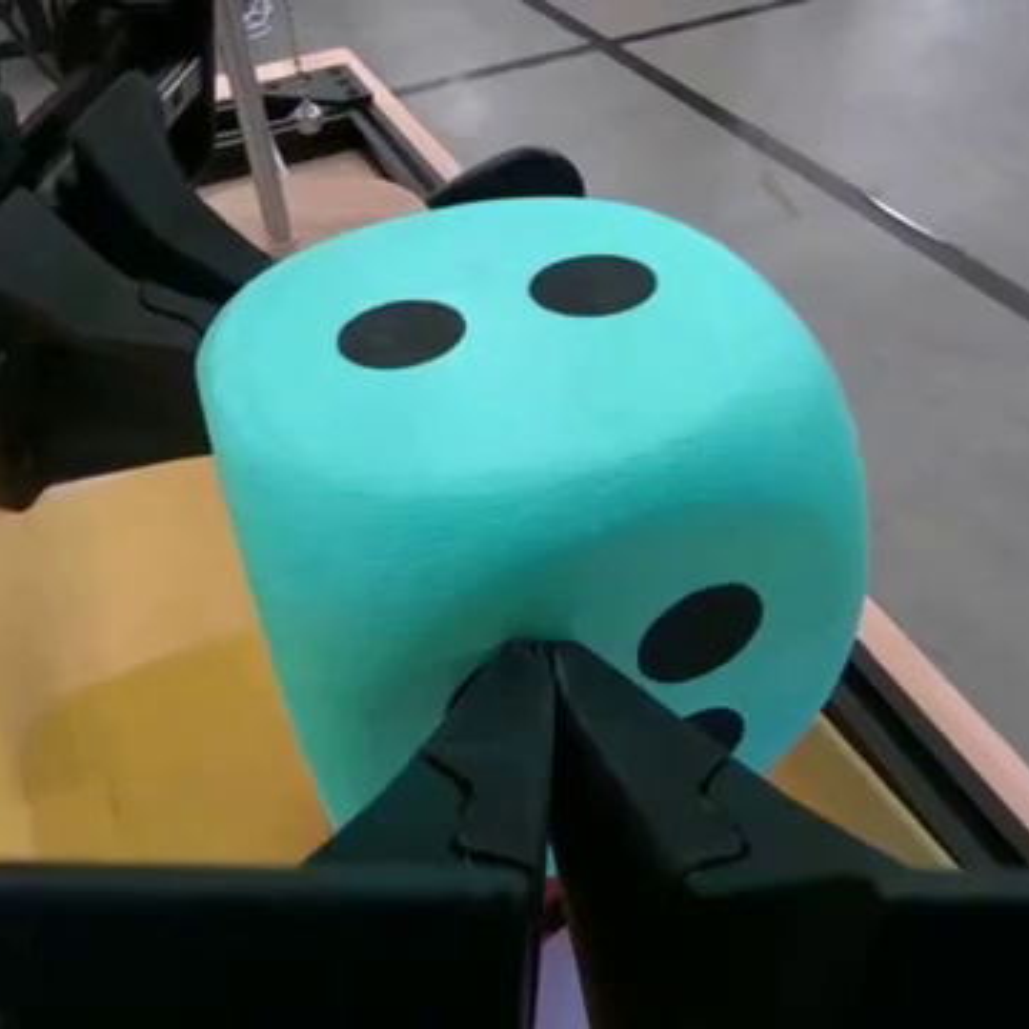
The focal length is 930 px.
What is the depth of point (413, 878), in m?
0.035
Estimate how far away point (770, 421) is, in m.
0.108
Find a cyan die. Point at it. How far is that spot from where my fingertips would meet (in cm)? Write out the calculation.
Where the fingertips would meet: at (549, 675), depth ≈ 10.9 cm
Cyan die: at (533, 430), depth ≈ 10.5 cm
Ahead = object depth − fingertip depth = 10.5 − 10.9 = -0.4 cm
Right of the fingertips ≈ -0.2 cm
Down from the fingertips ≈ -2.8 cm
Straight-line distance = √(ahead² + right² + down²) = √((-0.4)² + (-0.2)² + (-2.8)²) = 2.8 cm
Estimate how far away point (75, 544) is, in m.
0.338
